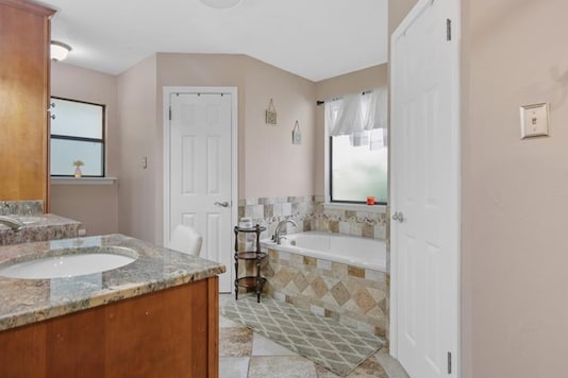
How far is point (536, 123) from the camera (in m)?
1.019
